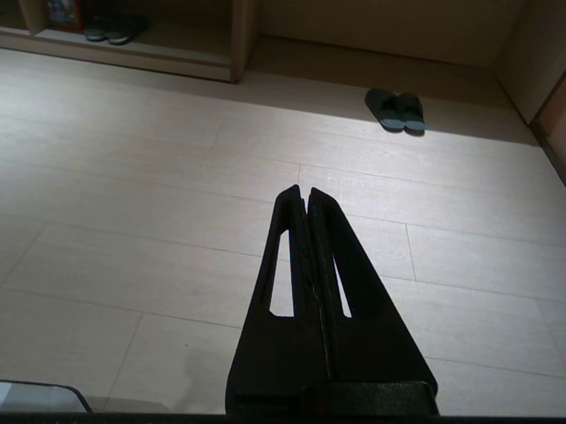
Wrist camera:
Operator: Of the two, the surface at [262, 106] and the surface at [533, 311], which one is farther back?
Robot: The surface at [262, 106].
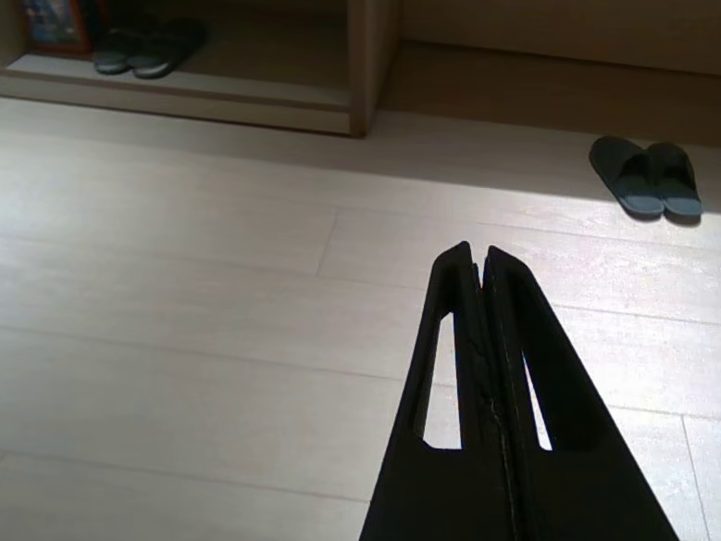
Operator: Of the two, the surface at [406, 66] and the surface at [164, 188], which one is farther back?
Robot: The surface at [406, 66].
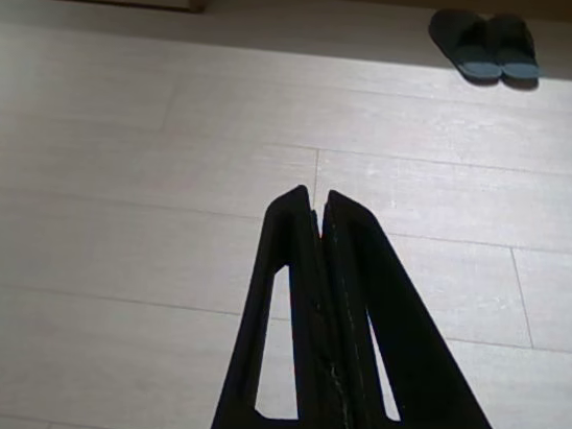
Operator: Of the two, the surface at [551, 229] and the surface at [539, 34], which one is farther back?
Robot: The surface at [539, 34].
